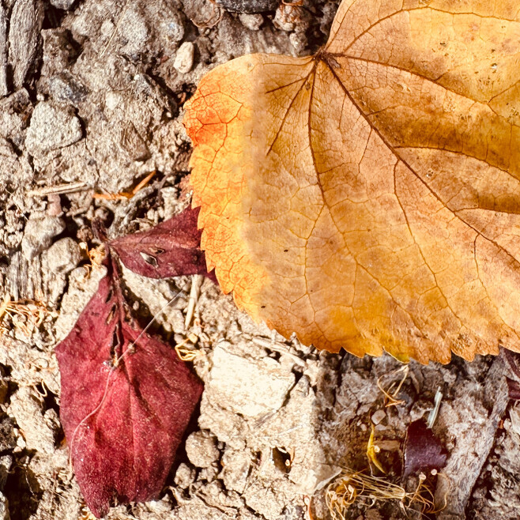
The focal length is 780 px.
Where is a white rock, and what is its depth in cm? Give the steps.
Pixel: (248, 383)
Edge pixels: (211, 374), (288, 392)
Apparent size = sqrt((288 - 211)^2 + (392 - 374)^2) = 79 px
Actual size: about 1.2 cm
Depth = focal length * actual size / apparent size = 780 * 1.2 / 79 = 11.8 cm
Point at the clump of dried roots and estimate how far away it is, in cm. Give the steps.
Pixel: (374, 495)
Edge pixels: (325, 495), (431, 493)
Apparent size = sqrt((431 - 325)^2 + (495 - 493)^2) = 106 px
Actual size: about 1.5 cm
Depth = focal length * actual size / apparent size = 780 * 1.5 / 106 = 11.0 cm
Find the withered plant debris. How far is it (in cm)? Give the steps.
Pixel: (121, 399)
Edge pixels: (109, 254), (128, 499)
Apparent size = sqrt((128 - 109)^2 + (499 - 254)^2) = 246 px
Actual size: about 3.6 cm
Depth = focal length * actual size / apparent size = 780 * 3.6 / 246 = 11.4 cm
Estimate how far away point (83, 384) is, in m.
0.114
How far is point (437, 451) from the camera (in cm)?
11.3
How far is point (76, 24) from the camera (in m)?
0.111
